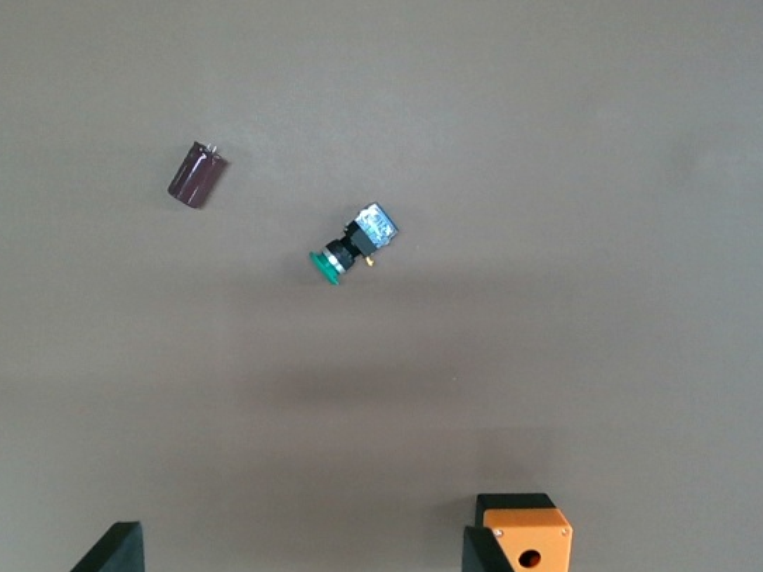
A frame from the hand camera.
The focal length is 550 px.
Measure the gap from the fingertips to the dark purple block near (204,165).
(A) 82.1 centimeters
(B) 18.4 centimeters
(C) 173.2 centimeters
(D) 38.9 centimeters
D
